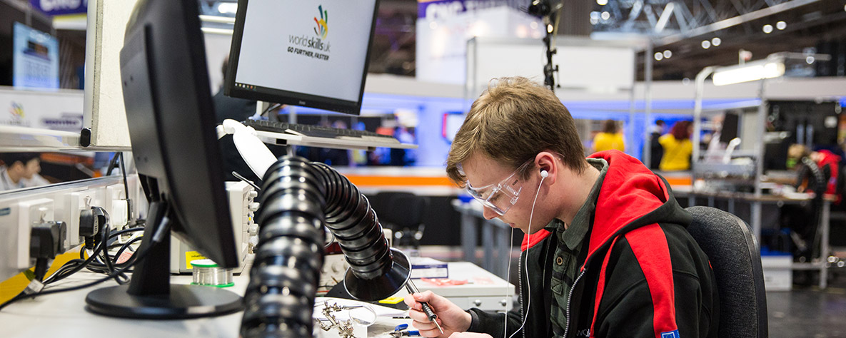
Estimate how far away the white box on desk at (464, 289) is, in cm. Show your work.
Edge pixels: (422, 278), (503, 311)
Real size ~ 28.7 cm
Size in pixels = sqrt((503 - 422)**2 + (311 - 278)**2) = 87 px
Focal length ~ 580 px
Distance = focal length * real size / size in pixels = 580 * 28.7 / 87 = 191.3 cm
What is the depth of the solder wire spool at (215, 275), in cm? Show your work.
Edge pixels: (192, 271), (232, 275)
Real size ~ 8.7 cm
Size in pixels = sqrt((232 - 192)**2 + (275 - 271)**2) = 40 px
Distance = focal length * real size / size in pixels = 580 * 8.7 / 40 = 126.2 cm
